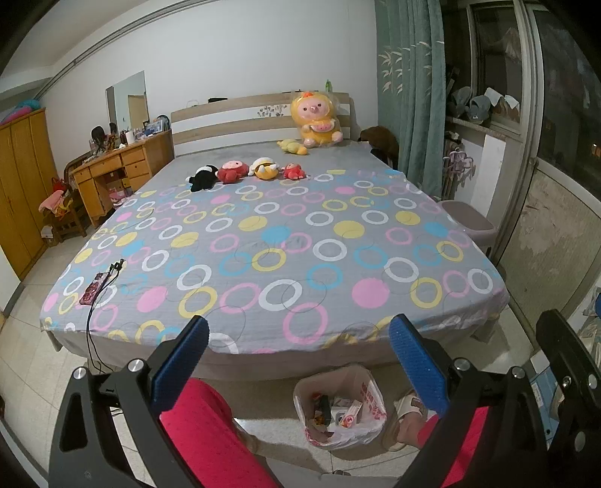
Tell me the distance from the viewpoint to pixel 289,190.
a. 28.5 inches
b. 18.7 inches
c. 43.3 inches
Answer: c. 43.3 inches
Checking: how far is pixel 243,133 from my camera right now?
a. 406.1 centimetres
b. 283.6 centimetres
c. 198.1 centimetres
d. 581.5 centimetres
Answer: c. 198.1 centimetres
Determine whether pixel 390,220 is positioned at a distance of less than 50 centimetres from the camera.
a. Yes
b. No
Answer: b. No
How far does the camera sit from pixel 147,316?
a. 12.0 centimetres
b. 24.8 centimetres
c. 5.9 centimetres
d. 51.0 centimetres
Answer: d. 51.0 centimetres
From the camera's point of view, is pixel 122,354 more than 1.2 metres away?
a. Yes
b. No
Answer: b. No
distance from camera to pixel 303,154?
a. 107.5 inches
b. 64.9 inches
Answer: b. 64.9 inches
